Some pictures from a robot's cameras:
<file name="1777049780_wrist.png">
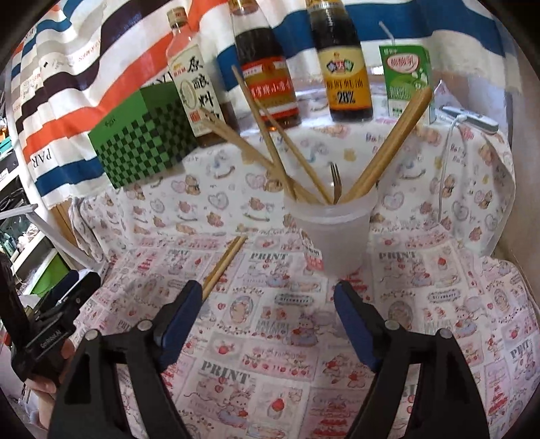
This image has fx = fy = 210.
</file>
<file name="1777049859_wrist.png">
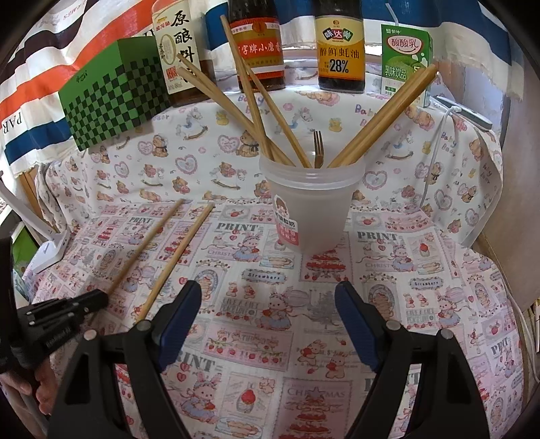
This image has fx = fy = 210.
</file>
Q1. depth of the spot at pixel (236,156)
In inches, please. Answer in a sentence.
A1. Its depth is about 10.0 inches.

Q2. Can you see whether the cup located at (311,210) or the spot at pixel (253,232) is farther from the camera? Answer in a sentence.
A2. That's the spot at pixel (253,232).

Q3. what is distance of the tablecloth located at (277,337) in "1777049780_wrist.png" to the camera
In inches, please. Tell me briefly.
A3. About 7.3 inches from the camera.

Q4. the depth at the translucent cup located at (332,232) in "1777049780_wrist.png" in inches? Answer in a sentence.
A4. I'd say 7.1 inches.

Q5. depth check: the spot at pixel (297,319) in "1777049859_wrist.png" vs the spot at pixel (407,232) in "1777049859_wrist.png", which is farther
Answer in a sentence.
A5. The spot at pixel (407,232) in "1777049859_wrist.png" lies farther out.

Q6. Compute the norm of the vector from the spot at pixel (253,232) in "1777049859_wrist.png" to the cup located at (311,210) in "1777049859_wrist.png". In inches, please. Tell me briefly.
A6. Best guess: 3.9 inches.

